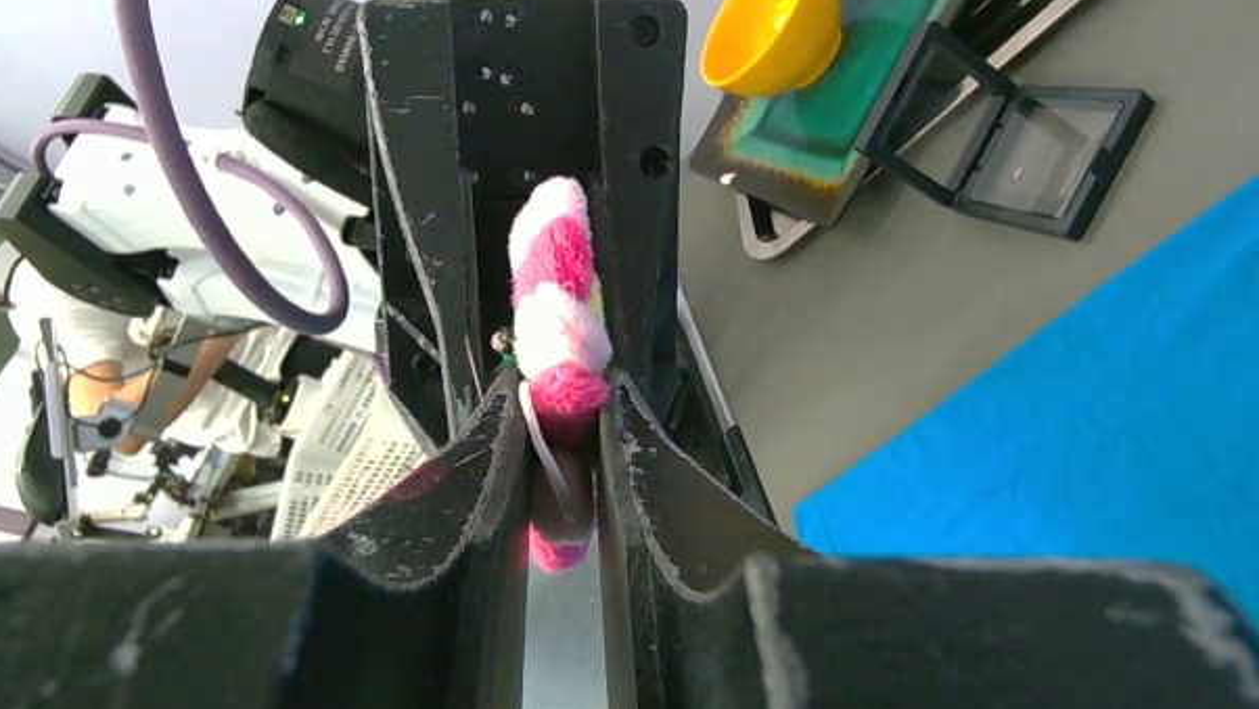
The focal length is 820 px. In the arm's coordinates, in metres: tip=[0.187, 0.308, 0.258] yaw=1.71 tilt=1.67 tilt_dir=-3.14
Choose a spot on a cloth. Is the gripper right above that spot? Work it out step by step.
Cloth: at (1107, 444)
Spot straight below the gripper: (1254, 702)
Gap right in the picture ≈ 0.004 m
Gap up in the picture ≈ 0.090 m
Picture right, in the arm's axes = (cos(yaw), sin(yaw)) = (cos(1.71), sin(1.71)) = (-0.139, 0.990)
Picture up, in the arm's axes = (-sin(yaw), cos(yaw)) = (-0.990, -0.139)
Move = gap right × picture right + gap up × picture up = 0.004 × (-0.139, 0.990) + 0.090 × (-0.990, -0.139) = (-0.090, -0.009) m
New position = tip + move = (0.187, 0.308) + (-0.090, -0.009) = (0.097, 0.299) m
Length of the move = √((-0.090)² + (-0.009)²) = 0.090 m
Lined up (within 0.02 m)? 0.090 ≥ 0.02, so no
